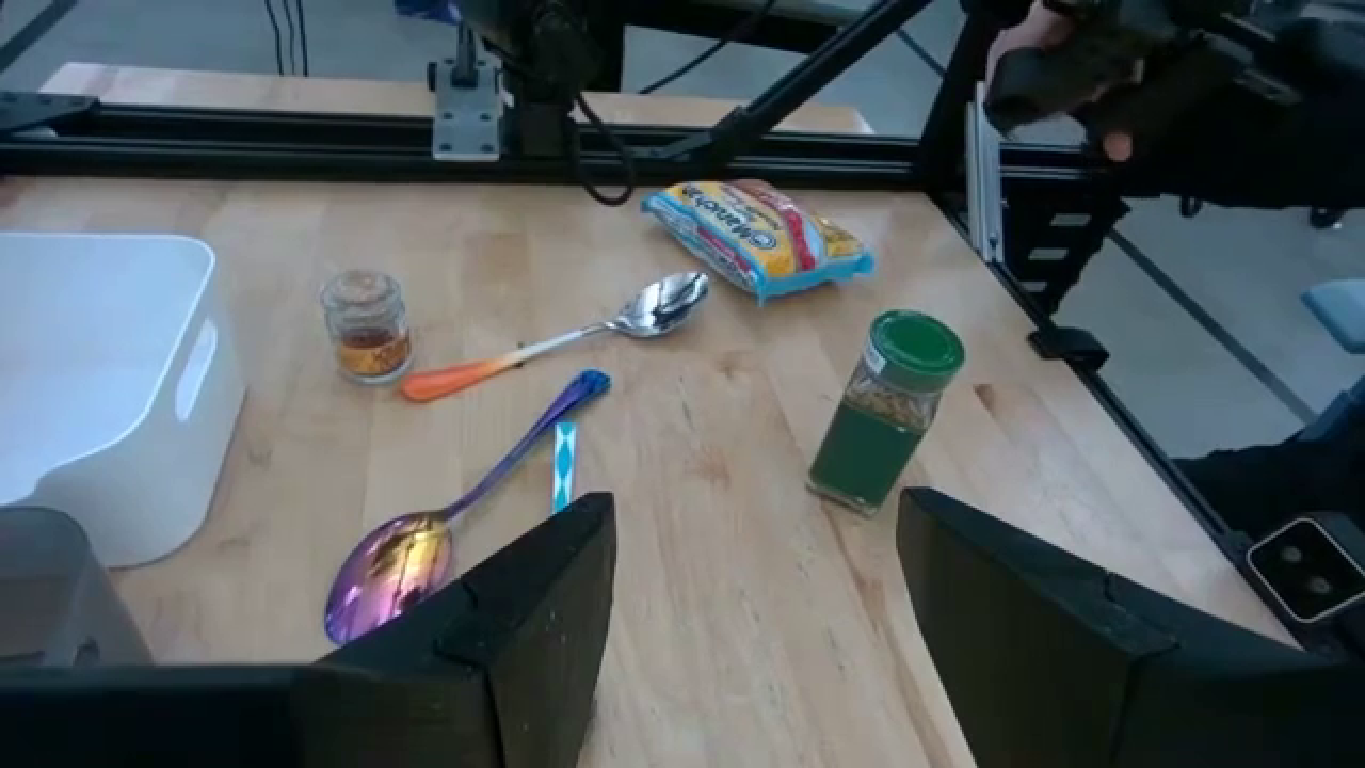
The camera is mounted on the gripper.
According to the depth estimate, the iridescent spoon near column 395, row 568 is 30 cm from the camera.
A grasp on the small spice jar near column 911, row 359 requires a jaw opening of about 4 cm.
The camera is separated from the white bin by 36 cm.
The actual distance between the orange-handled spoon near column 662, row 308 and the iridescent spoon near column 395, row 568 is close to 22 cm.
